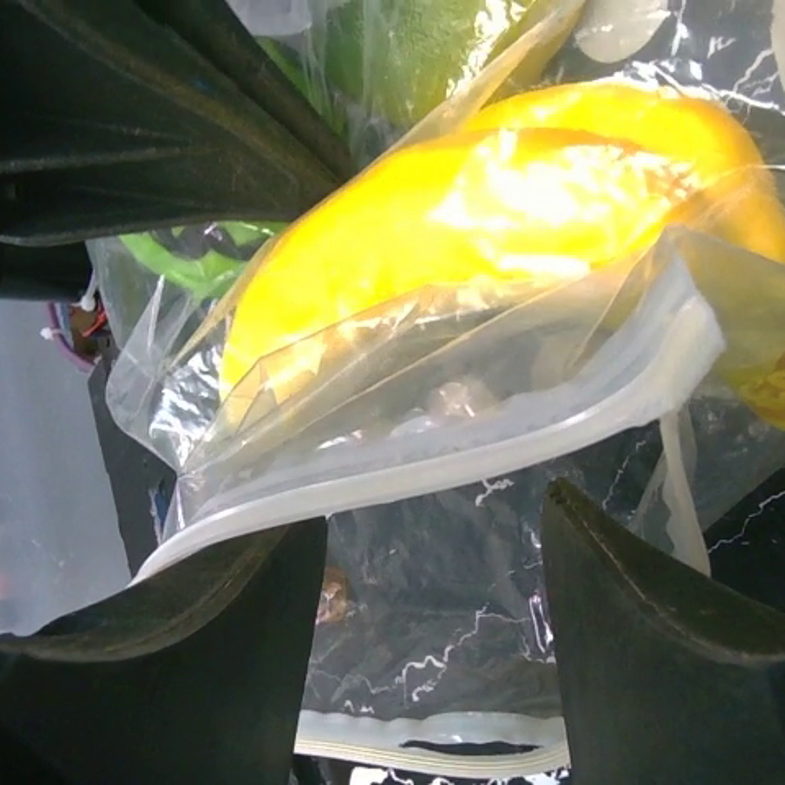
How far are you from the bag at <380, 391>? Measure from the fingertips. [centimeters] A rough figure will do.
4 centimeters

